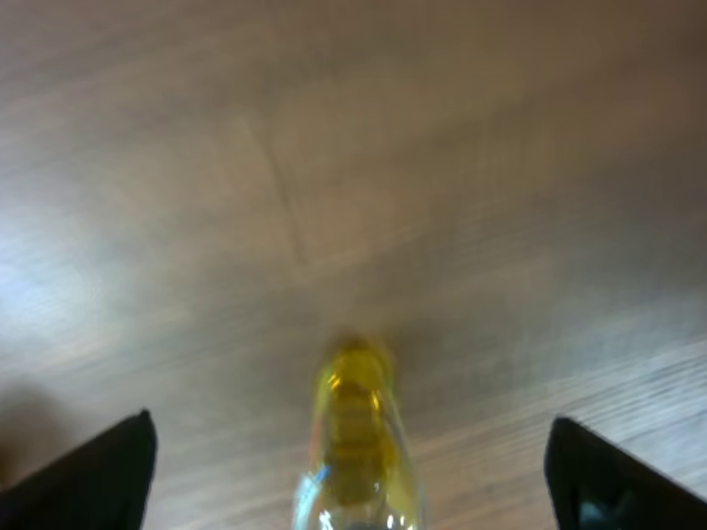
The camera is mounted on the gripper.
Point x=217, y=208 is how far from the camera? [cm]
Approximately 26.7cm.
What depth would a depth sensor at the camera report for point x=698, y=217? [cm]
Approximately 27.3cm.
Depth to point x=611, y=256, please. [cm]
Approximately 27.4cm.
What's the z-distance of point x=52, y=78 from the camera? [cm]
Approximately 25.7cm.
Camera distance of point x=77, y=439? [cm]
Approximately 28.1cm.
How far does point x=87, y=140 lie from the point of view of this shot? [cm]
Approximately 26.1cm.
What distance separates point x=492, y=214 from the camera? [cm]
Approximately 27.0cm.
